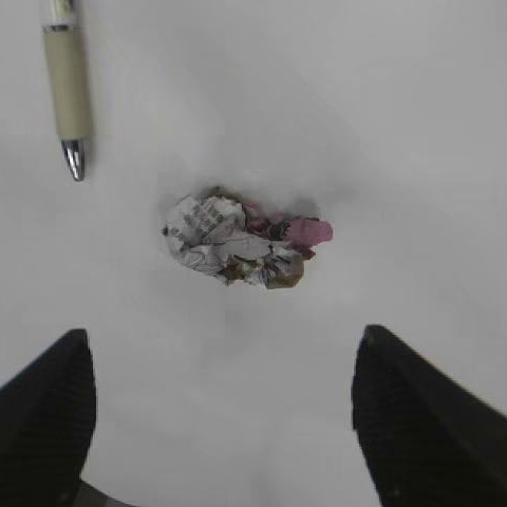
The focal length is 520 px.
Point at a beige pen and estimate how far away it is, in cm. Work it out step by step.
Position in the image: (64, 91)
Opposite edges: (52, 92), (88, 87)
Size in the image = √((88 - 52)² + (92 - 87)²) = 36 px
Real size ≈ 1.3 cm
Depth = focal length · real size / size in the image = 520 · 1.3 / 36 = 18.8 cm
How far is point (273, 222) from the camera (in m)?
0.207
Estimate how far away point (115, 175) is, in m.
0.204
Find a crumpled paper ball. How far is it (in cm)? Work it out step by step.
Position in the image: (242, 240)
Opposite edges: (165, 220), (311, 258)
Size in the image = √((311 - 165)² + (258 - 220)²) = 151 px
Real size ≈ 5.8 cm
Depth = focal length · real size / size in the image = 520 · 5.8 / 151 = 20.0 cm
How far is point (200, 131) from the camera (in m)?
0.199
